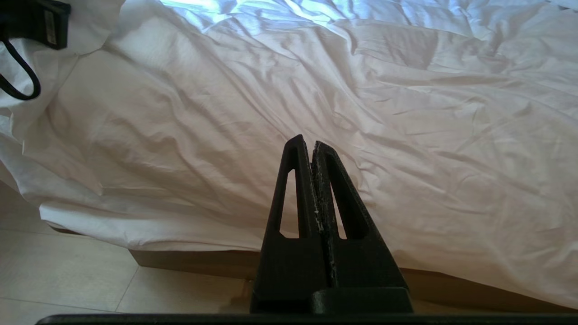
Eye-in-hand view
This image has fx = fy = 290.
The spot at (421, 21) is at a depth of 70.8cm.
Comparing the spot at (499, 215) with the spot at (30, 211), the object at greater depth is the spot at (30, 211).
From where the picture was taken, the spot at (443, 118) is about 40.8cm away.
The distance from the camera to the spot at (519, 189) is 38.5cm.
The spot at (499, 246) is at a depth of 38.6cm.
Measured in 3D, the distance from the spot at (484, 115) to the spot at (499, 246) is 17.8cm.
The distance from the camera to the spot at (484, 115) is 41.0cm.
